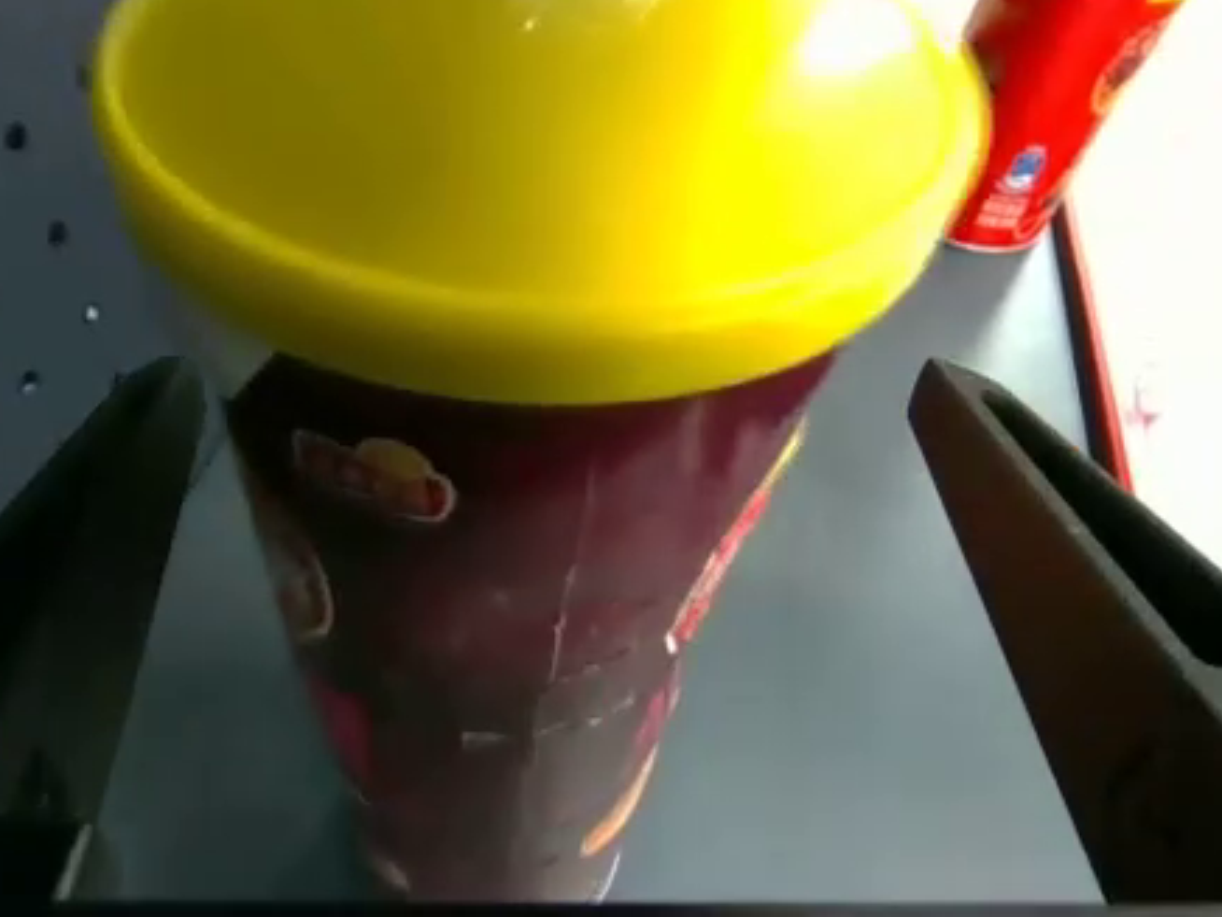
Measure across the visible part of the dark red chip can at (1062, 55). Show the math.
Real size ≈ 5.9 cm
Endpoints: (979, 4), (1120, 91)
Size in the image = √((1120 − 979)² + (91 − 4)²) = 166 px
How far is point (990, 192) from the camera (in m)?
0.358
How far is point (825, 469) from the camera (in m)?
0.300
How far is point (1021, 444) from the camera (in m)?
0.106
